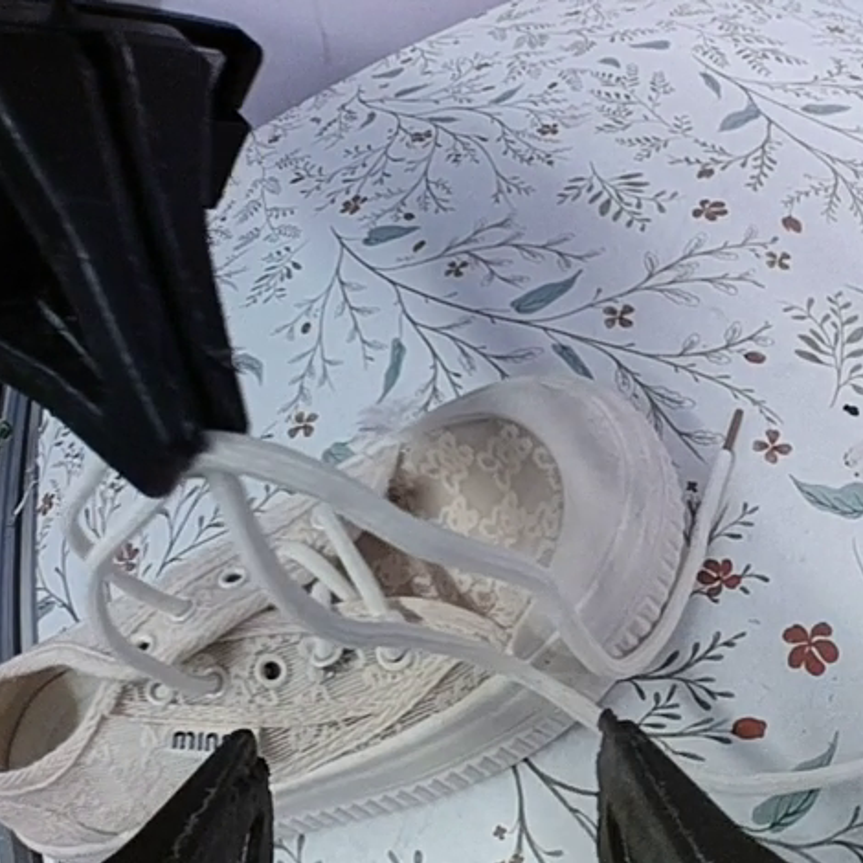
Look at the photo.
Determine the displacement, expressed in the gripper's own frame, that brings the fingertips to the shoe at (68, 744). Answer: 3.8 in to the left; 1.7 in down; 1.0 in forward
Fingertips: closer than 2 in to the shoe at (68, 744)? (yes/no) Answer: no
